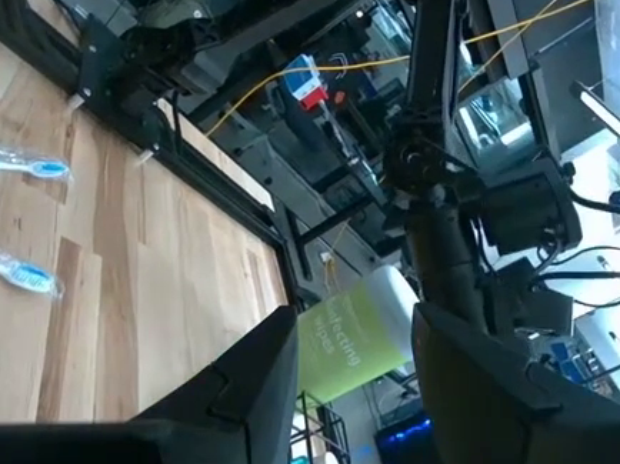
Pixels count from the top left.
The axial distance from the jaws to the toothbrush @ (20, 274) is 8.6in.
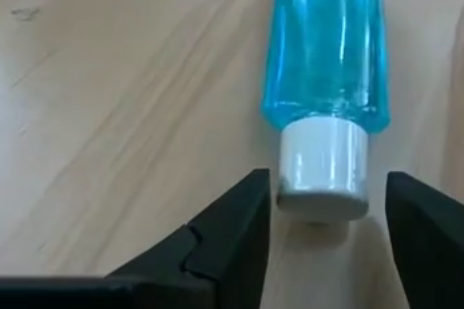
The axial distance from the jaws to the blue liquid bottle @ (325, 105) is 0.3in.
